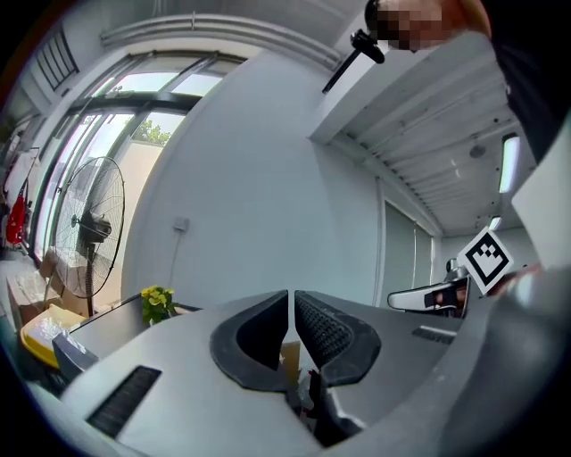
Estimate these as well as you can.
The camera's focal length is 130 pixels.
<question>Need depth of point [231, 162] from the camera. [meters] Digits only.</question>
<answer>0.929</answer>
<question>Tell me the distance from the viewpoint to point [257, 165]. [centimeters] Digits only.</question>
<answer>100.1</answer>
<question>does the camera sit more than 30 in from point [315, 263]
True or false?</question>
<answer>true</answer>
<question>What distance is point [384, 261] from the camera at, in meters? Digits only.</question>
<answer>1.725</answer>
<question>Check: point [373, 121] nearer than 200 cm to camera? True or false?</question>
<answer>true</answer>
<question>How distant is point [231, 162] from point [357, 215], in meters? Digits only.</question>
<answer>1.303</answer>
